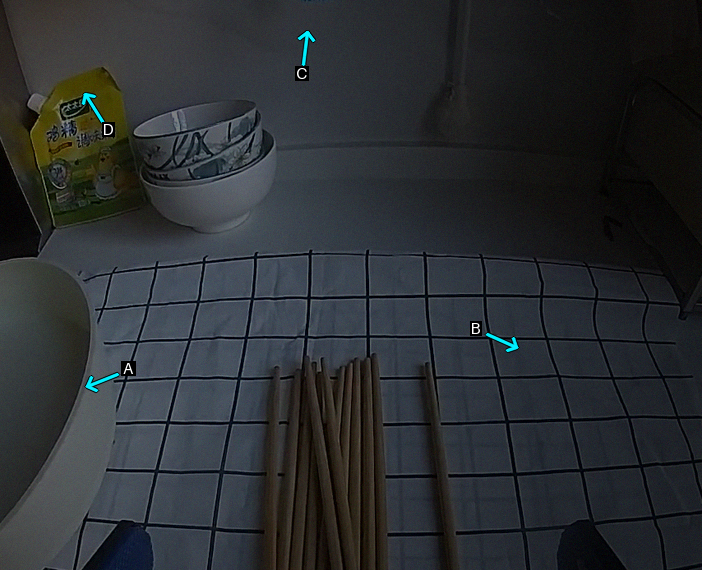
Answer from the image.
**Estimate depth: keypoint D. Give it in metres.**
0.485

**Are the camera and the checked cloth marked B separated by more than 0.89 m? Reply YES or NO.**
NO

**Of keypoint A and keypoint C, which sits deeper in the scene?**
keypoint C

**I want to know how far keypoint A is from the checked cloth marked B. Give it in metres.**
0.298

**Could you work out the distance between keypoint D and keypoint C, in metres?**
0.249

